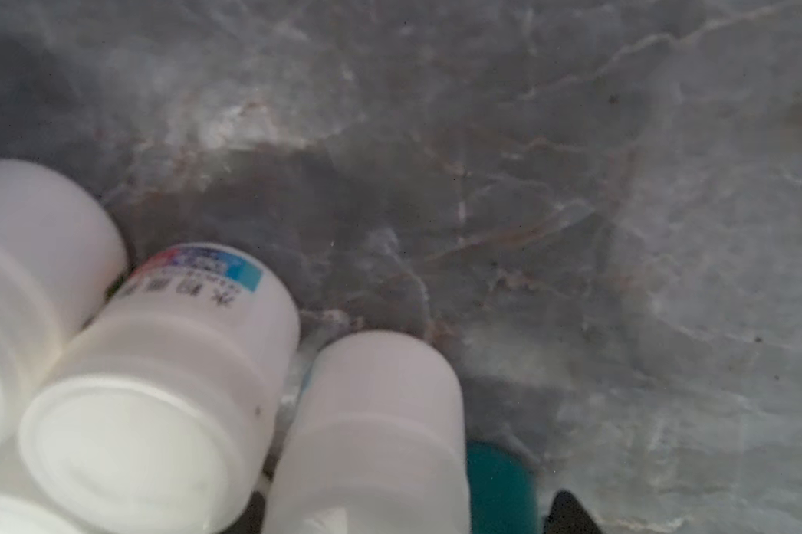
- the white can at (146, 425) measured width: 33 mm
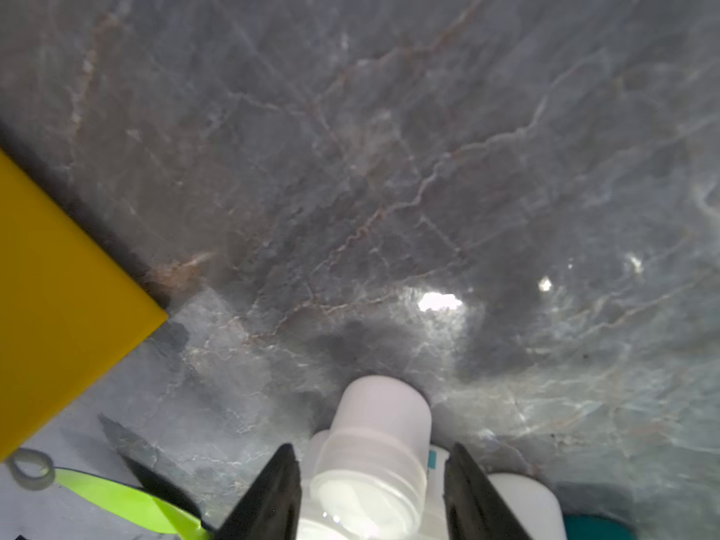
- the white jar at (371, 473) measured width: 30 mm
